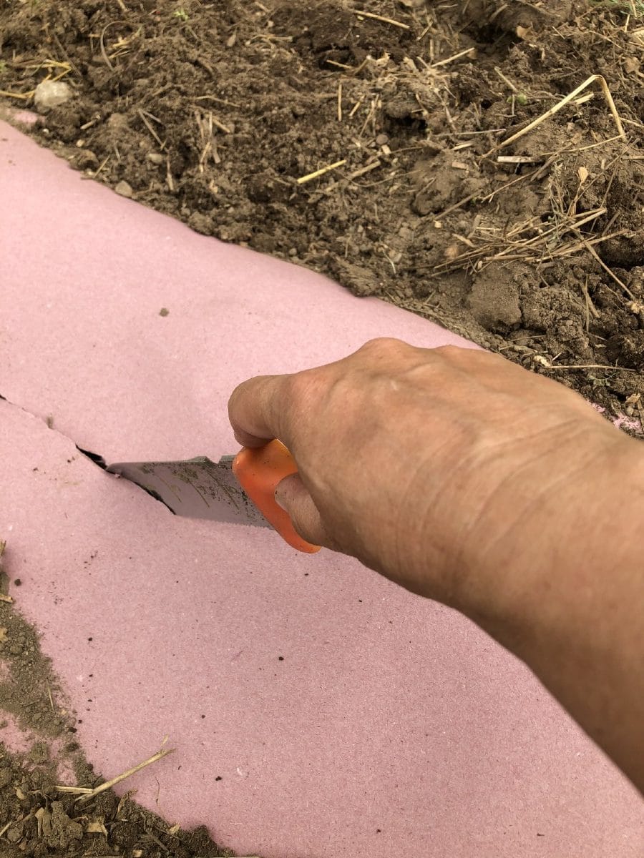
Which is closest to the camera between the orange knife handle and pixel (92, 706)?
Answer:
the orange knife handle
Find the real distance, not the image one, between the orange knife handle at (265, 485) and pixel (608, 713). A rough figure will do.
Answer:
about 5 inches
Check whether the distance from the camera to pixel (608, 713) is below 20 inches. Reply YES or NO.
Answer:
YES
